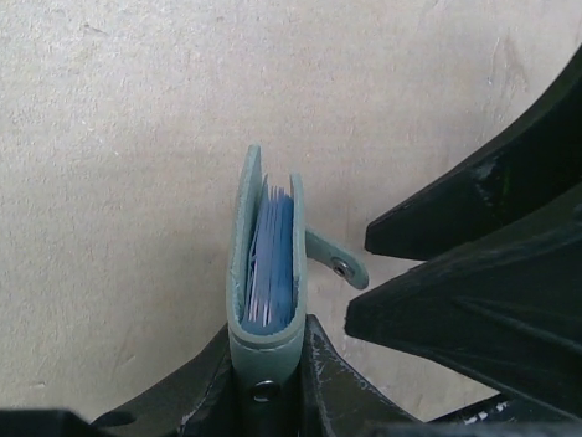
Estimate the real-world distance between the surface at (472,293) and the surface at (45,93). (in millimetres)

152 mm

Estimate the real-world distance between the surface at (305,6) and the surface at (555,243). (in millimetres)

155 mm

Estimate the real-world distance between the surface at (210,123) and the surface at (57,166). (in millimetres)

59 mm

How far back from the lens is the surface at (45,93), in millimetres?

167 mm

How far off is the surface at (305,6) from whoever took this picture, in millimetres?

219 mm

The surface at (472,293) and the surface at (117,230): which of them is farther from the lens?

The surface at (117,230)

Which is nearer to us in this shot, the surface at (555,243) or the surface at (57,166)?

The surface at (555,243)

